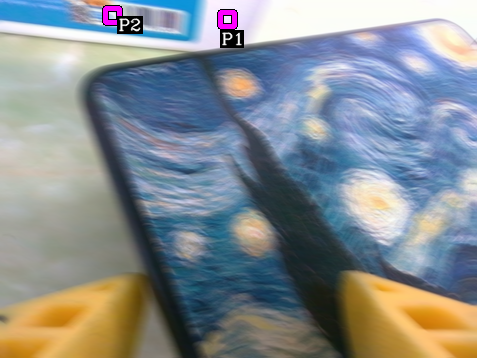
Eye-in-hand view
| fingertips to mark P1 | Left by 1.2cm, up by 7.1cm and forward by 17.0cm. |
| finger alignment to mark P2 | Left by 8.8cm and up by 7.3cm. |
